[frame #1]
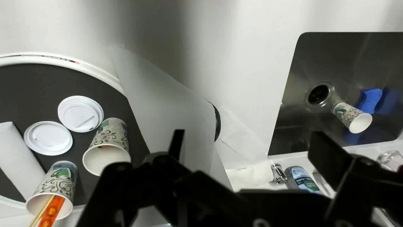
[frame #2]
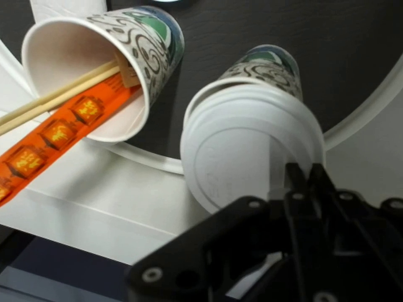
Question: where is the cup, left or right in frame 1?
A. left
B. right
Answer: A.

